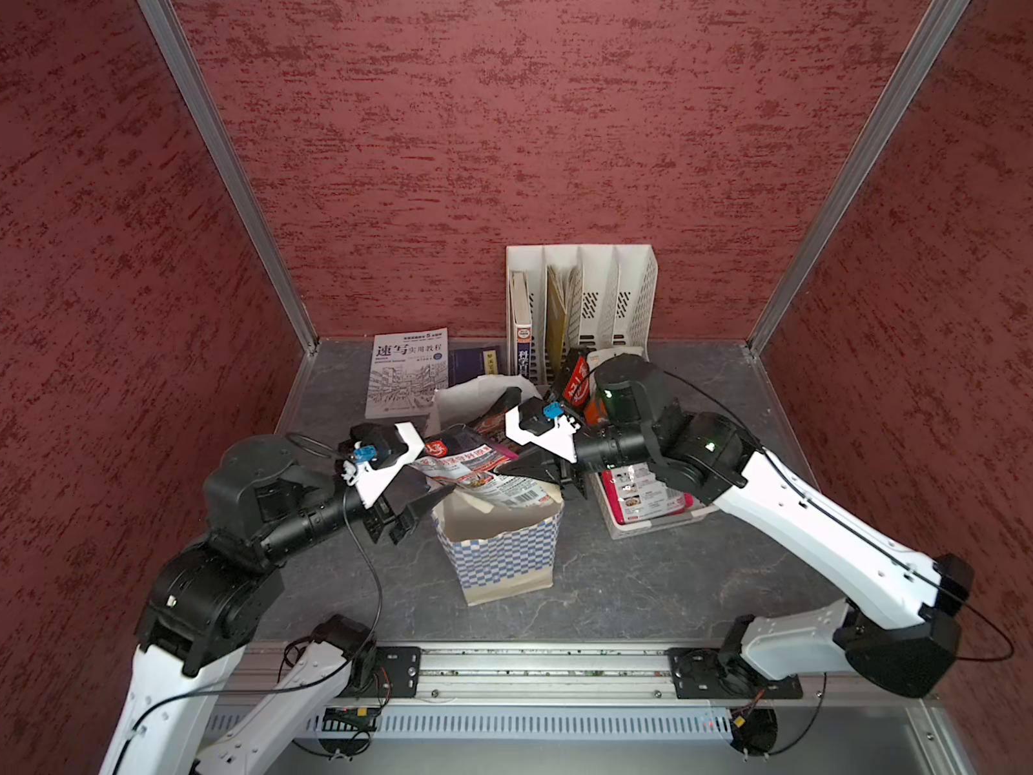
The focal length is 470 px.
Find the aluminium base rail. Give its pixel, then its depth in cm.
(472, 677), 76.4 cm
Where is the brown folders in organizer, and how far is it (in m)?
(563, 302), 0.986 m
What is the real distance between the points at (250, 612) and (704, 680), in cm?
69.5
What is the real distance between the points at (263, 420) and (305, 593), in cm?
41.1
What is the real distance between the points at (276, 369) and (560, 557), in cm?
78.4
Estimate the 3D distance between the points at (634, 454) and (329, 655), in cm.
48.9
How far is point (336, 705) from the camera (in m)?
0.736
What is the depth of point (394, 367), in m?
1.152
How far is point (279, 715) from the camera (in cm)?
53.9
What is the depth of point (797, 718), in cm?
72.3
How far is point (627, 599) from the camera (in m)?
0.832
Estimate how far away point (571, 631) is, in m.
0.799
